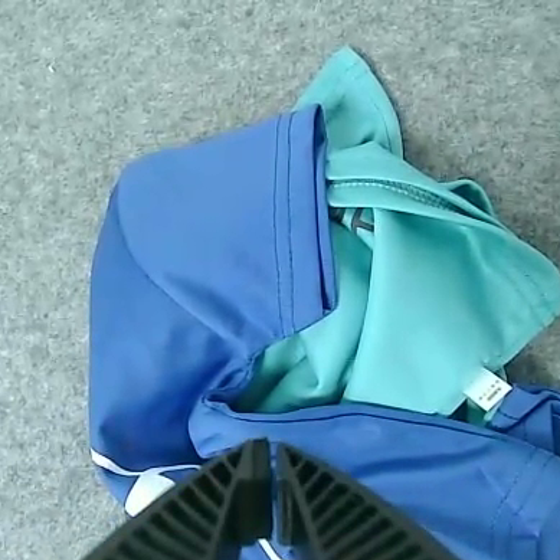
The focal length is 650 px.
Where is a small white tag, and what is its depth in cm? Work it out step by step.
Location: (484, 390)
Edge pixels: (476, 404), (497, 377)
Apparent size = √((497 - 476)² + (404 - 377)²) = 34 px
True size ≈ 1.4 cm
Distance = focal length · true size / apparent size = 650 · 1.4 / 34 = 26.8 cm
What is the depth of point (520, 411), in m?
0.259
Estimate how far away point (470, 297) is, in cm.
25.8
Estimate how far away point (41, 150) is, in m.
0.364
